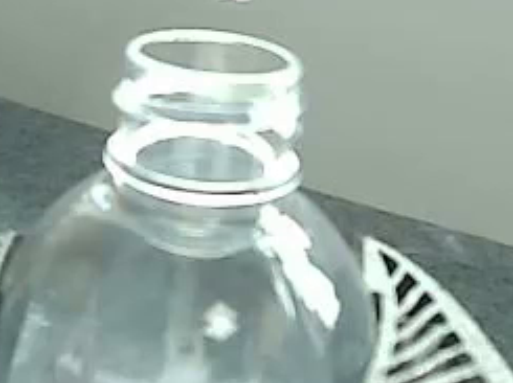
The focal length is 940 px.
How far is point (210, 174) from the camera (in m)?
0.095
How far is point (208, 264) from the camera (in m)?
0.095
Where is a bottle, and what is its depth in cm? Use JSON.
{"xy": [183, 323], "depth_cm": 9.5}
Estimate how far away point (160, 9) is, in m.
0.526
